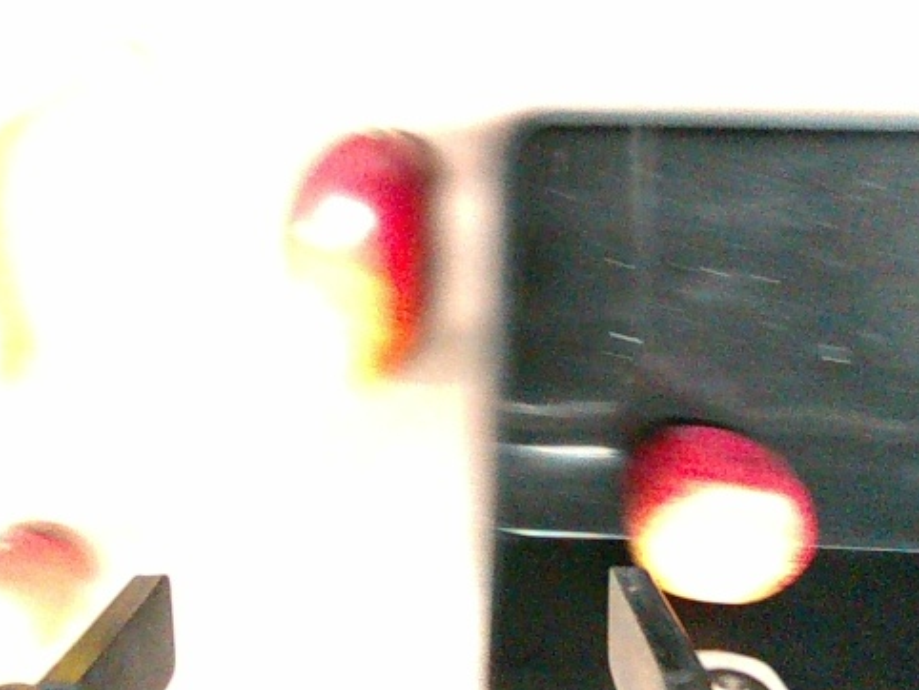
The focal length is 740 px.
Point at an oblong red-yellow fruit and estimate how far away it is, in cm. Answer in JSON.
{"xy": [717, 513], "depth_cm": 31.4}
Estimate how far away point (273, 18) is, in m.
0.300
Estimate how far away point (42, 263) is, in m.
0.348
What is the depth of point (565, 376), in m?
0.354
